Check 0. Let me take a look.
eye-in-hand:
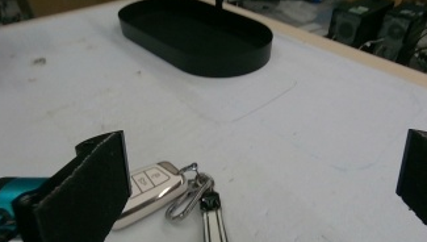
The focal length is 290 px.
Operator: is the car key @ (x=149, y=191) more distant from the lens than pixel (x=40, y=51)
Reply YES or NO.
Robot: NO
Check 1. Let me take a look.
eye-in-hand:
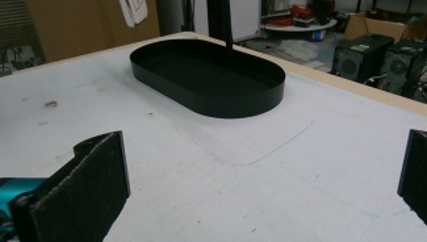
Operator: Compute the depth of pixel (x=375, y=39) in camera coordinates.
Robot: 162.9cm
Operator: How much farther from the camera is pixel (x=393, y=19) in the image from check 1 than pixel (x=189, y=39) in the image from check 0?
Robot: 194.3cm
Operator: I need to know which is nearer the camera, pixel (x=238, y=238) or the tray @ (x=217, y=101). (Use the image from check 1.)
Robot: Pixel (x=238, y=238)
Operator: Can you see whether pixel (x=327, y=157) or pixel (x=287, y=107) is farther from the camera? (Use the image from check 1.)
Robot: Pixel (x=287, y=107)
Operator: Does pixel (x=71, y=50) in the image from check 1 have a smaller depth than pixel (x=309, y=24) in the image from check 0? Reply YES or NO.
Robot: YES
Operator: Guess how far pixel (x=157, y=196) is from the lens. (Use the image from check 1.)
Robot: 25.7cm
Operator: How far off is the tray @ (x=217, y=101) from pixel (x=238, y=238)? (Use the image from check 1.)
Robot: 18.3cm
